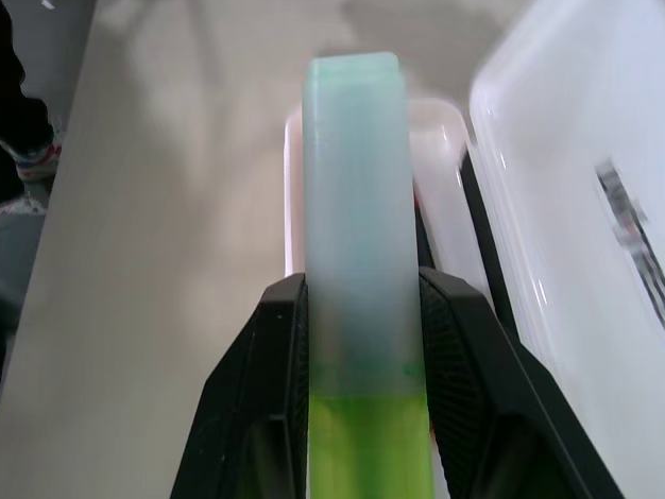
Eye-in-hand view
The spot at pixel (200, 112) vs the pale mint highlighter at (357, 240): is the first one nearer the camera?
Answer:
no
What's nearer the camera in this picture, the spot at pixel (225, 397) or the spot at pixel (638, 310)?
Answer:
the spot at pixel (225, 397)
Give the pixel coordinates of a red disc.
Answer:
I don't see a red disc.
